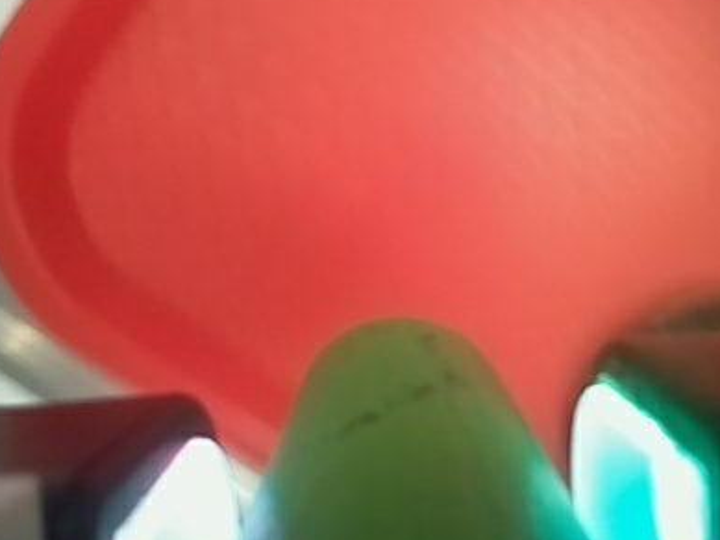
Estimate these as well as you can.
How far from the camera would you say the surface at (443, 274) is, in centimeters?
~16.1 cm

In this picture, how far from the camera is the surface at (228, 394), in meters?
~0.158 m

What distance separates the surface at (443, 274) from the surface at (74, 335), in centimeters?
~9.1 cm

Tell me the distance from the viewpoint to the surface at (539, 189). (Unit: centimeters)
~15.4 cm

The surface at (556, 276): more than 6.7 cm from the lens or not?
yep

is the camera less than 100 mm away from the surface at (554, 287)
nope

